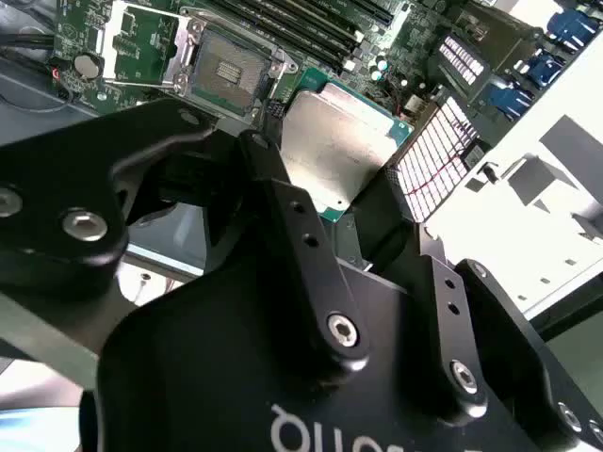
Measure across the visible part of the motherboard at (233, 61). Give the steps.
True size ≈ 31.2 cm
Opposite edges: (61, 61), (425, 61)
Size in the image = 425 - 61 = 364 px
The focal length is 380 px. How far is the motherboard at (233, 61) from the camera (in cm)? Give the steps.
Depth = focal length · true size / size in the image = 380 · 31.2 / 364 = 32.6 cm
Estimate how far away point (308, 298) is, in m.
0.068
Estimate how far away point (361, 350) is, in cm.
6.5
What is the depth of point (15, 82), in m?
0.327
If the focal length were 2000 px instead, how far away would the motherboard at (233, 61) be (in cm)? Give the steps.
Depth = focal length · true size / size in the image = 2000 · 31.2 / 364 = 171.4 cm
